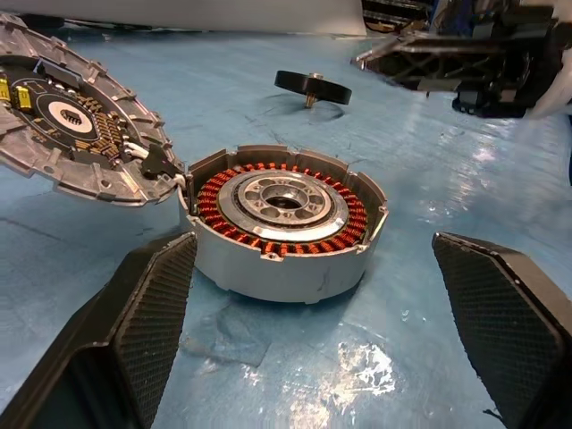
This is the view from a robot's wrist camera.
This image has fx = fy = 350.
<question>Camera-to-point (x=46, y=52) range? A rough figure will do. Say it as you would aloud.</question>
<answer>Fourteen centimetres</answer>
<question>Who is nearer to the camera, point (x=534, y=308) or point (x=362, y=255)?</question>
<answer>Point (x=534, y=308)</answer>
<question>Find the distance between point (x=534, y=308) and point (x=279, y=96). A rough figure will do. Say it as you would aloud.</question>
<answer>Forty centimetres</answer>
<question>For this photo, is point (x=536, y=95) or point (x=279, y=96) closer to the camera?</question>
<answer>Point (x=536, y=95)</answer>
